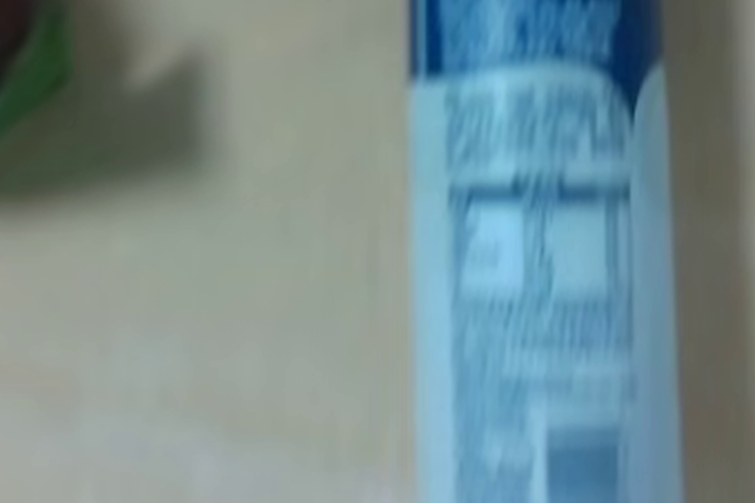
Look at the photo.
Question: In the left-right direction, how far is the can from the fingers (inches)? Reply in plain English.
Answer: Probably 1.2 in right.

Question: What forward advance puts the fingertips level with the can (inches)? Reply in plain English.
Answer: The can: 4.5 in.

